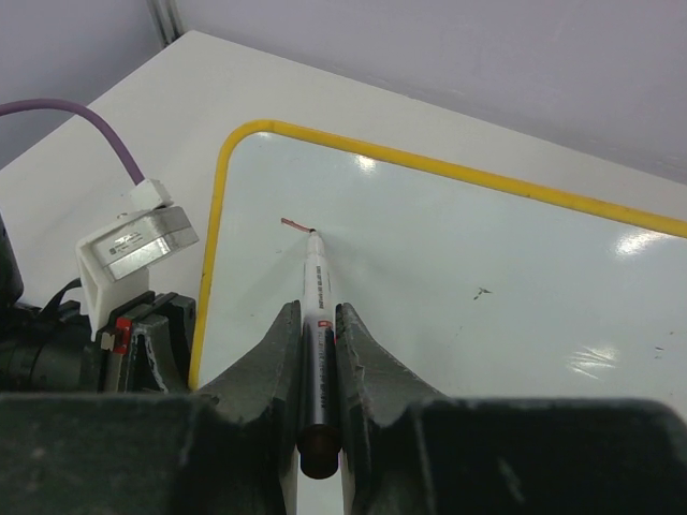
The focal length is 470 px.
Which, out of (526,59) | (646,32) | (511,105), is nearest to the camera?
(646,32)

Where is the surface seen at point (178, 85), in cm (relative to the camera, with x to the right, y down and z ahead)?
(-23.2, -24.2, 64.2)

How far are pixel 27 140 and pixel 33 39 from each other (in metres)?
0.13

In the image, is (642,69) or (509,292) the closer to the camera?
(509,292)

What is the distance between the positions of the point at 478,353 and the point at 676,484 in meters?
0.18

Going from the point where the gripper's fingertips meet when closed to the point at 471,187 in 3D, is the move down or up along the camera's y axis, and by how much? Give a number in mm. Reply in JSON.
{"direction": "up", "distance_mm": 46}

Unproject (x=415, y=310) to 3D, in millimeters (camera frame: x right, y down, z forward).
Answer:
(33, 24, 213)

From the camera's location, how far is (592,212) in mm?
181

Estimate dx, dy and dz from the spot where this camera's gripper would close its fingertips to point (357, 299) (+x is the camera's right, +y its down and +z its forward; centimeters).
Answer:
(1.4, 0.3, 7.3)

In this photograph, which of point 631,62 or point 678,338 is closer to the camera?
point 678,338

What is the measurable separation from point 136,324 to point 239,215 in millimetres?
82

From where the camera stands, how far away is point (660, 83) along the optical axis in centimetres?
47.6

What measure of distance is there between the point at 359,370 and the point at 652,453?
0.06 m

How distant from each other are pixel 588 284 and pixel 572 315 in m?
0.01

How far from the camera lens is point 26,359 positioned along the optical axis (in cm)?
25.0

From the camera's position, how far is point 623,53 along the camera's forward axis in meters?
0.47

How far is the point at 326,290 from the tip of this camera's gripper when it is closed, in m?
0.01

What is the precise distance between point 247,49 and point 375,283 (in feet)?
1.94

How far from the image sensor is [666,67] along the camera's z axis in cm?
46.4

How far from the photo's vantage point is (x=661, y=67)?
466 millimetres

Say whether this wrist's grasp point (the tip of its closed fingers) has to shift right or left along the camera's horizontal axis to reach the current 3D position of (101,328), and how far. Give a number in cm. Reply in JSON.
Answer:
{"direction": "left", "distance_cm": 12.1}

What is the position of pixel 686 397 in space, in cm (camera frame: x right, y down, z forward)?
(13.4, 5.5, 18.5)

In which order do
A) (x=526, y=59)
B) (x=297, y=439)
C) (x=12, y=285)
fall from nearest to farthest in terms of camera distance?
(x=297, y=439) → (x=12, y=285) → (x=526, y=59)

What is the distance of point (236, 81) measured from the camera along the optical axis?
643 mm

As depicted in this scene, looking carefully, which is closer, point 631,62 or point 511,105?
point 631,62

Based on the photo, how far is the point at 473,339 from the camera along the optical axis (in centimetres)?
20.8

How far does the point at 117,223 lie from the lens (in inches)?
9.12
